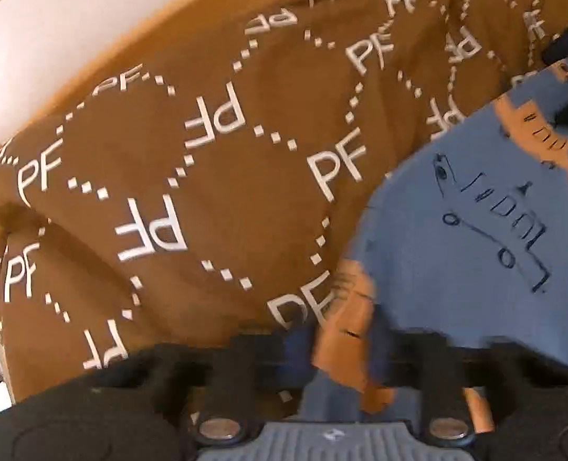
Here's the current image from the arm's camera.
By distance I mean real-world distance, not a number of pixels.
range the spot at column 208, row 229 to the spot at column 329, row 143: 80 millimetres.
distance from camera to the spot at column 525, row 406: 58 millimetres.
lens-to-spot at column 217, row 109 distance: 202 millimetres.
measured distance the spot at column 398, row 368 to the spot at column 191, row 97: 176 millimetres.
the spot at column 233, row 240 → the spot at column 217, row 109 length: 76 millimetres.
